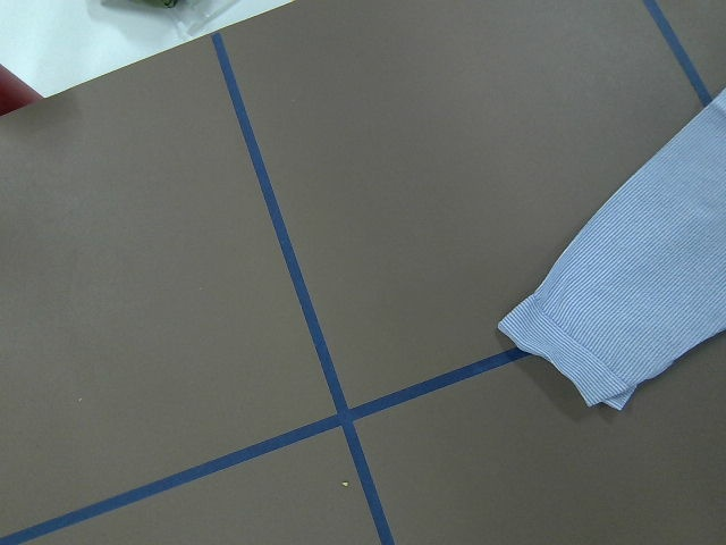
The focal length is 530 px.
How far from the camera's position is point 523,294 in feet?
1.474

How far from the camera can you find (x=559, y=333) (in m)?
0.436

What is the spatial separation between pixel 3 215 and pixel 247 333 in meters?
0.275

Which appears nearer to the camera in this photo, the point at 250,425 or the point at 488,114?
the point at 250,425

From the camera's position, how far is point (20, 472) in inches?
17.94

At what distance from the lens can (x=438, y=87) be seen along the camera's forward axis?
1.628ft

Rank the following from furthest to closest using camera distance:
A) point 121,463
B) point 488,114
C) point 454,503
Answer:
point 488,114 > point 121,463 > point 454,503

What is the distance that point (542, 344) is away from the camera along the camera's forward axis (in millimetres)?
430

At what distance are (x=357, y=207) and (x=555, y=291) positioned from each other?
186mm

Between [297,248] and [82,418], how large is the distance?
0.787 feet

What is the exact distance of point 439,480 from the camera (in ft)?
1.393

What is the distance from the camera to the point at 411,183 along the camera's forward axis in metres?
0.479

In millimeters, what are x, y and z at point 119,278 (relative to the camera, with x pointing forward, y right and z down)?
(485, -224, 3)

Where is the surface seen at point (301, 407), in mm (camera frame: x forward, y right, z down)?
(446, -53, 111)

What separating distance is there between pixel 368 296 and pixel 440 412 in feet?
0.376

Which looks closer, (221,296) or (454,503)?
(454,503)

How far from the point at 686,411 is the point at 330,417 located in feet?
0.938

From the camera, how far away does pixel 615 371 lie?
419 mm

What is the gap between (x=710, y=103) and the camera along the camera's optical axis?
0.465 m

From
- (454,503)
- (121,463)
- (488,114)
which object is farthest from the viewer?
(488,114)

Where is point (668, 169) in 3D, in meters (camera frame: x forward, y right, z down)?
(0.459, 0.266, -0.092)

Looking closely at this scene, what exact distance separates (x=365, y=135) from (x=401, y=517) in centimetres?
33.2
